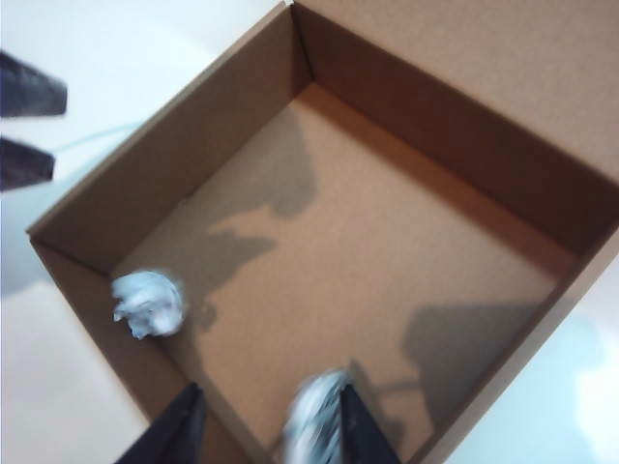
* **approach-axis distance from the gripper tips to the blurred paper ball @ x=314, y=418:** 5.7 cm.
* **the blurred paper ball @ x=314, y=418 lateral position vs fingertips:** Right: 0.8 cm.
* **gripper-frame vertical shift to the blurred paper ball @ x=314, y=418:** Down: 8.5 cm.
